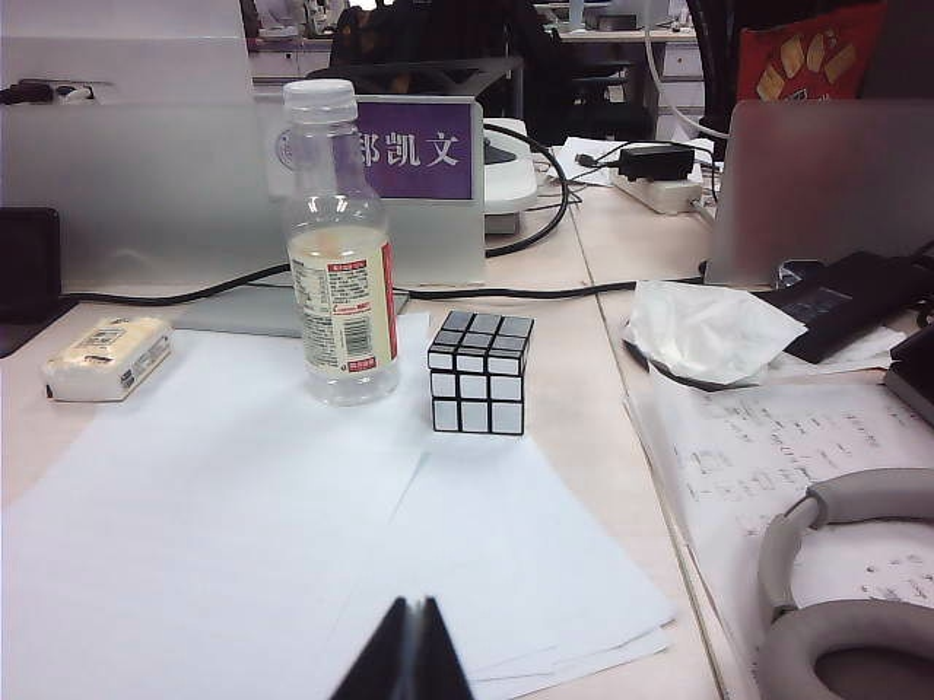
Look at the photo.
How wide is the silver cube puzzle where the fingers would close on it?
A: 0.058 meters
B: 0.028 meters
A: 0.058 meters
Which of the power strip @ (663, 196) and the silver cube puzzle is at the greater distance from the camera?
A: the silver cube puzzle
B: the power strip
B: the power strip
